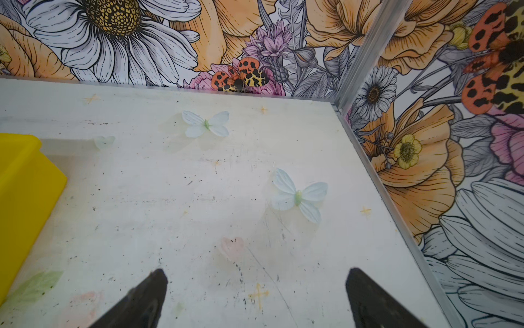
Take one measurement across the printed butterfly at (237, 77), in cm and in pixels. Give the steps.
True size: about 13.3 cm
Endpoints: (212, 86), (258, 70)
Size in the image = sqrt((258 - 212)^2 + (86 - 70)^2) = 49 px
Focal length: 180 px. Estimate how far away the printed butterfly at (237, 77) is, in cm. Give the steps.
Depth = focal length * true size / size in the image = 180 * 13.3 / 49 = 48.9 cm
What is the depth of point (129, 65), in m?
0.441
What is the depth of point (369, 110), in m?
0.476
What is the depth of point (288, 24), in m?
0.411
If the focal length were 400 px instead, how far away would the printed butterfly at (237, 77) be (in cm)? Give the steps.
Depth = focal length * true size / size in the image = 400 * 13.3 / 49 = 108.6 cm
